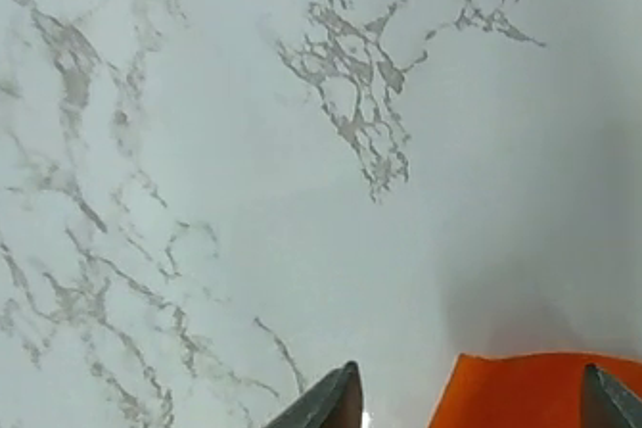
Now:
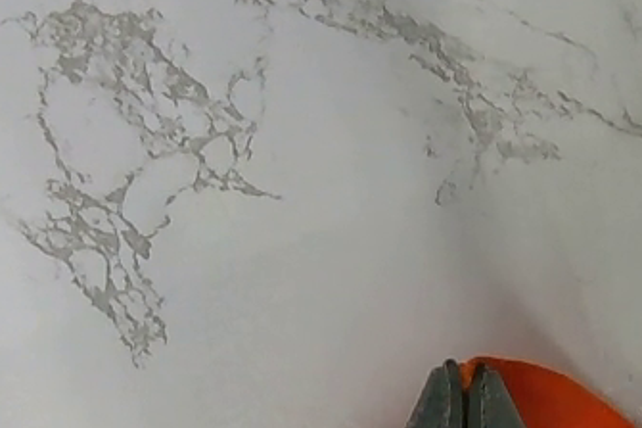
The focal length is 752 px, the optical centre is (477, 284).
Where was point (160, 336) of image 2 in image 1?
[401, 173]
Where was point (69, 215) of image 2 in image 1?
[327, 41]
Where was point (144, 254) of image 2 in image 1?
[396, 87]
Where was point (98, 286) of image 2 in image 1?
[346, 116]
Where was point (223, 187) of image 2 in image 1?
[486, 27]
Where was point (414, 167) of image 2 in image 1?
out of view
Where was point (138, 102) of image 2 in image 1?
out of view
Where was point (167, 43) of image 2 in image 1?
out of view
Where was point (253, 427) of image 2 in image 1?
[484, 277]
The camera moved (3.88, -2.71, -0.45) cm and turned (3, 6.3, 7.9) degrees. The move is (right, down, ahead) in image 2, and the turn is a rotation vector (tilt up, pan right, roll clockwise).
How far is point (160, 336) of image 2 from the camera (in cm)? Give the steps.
In image 1: (401, 173)
Lens distortion: small
Corrected for the turn = (401, 173) rotated by (-3, -6.3, -7.9) degrees = (305, 229)
Shift in x = 305 − 160 = 145 px
Pixels from centre = 305 − 477 = -172 px
Depth = (focal length × move right − pixels from centre × move ahead) / shift = (752 × 3.88 − (-172) × (-0.45)) / 145 = (2917.76 − 77.4) / 145 = 2840.36 / 145 = 19.6 cm
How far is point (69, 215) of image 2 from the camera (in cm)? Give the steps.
In image 1: (327, 41)
Lens distortion: small
Corrected for the turn = (327, 41) rotated by (-3, -6.3, -7.9) degrees = (212, 106)
Shift in x = 212 − 69 = 143 px
Pixels from centre = 212 − 477 = -265 px
Depth = (focal length × move right − pixels from centre × move ahead) / shift = (752 × 3.88 − (-265) × (-0.45)) / 143 = (2917.76 − 119.25) / 143 = 2798.51 / 143 = 19.6 cm
